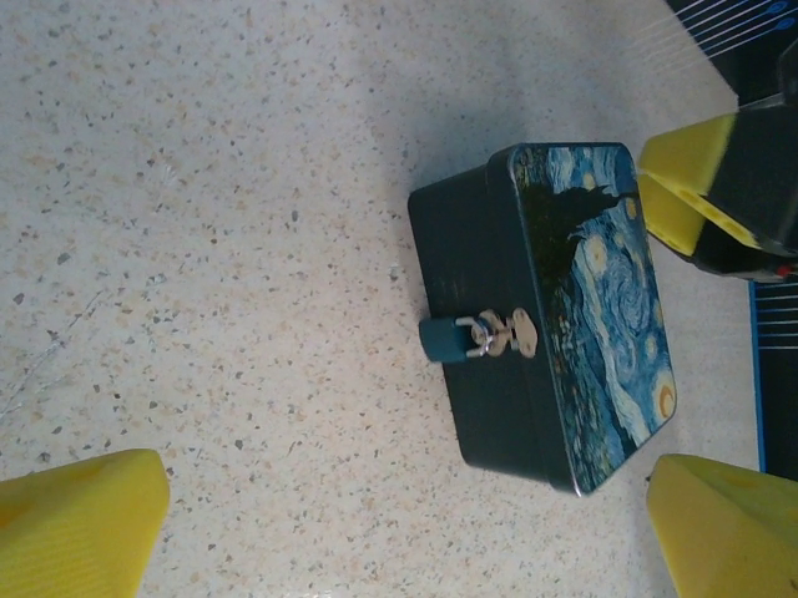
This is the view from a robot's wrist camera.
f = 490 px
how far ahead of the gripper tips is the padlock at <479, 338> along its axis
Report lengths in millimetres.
141
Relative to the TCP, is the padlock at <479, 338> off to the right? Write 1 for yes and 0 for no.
1
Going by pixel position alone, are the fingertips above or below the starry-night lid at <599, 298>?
below
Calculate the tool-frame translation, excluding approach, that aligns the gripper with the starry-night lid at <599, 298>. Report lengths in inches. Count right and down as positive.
[4.0, 1.7]
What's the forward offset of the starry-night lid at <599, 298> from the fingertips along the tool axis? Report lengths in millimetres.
164
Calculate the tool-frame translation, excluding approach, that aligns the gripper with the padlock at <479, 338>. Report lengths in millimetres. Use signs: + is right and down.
[36, 55]
